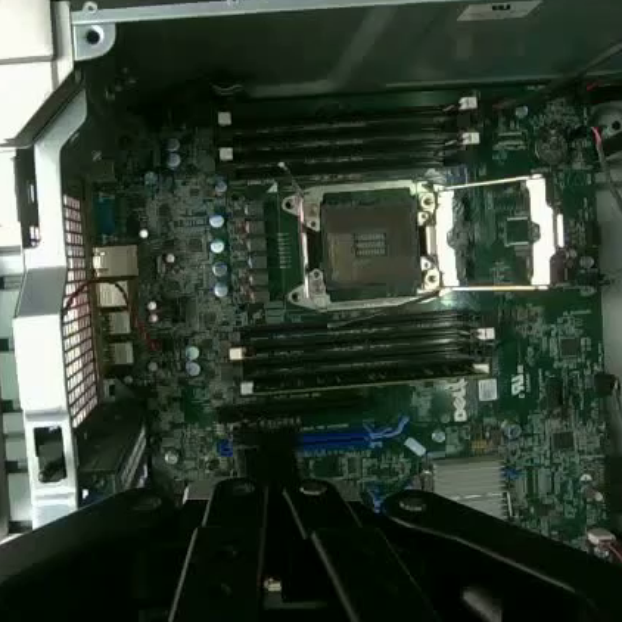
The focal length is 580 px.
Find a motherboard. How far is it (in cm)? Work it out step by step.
Position in the image: (366, 276)
Edges: (340, 97), (351, 488)
Size in the image = sqrt((351 - 340)^2 + (488 - 97)^2) = 391 px
Real size ≈ 23.8 cm
Distance from the camera = focal length * real size / size in the image = 580 * 23.8 / 391 = 35.3 cm
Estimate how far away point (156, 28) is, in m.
0.214
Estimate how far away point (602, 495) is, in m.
0.357
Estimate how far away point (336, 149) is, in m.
0.349
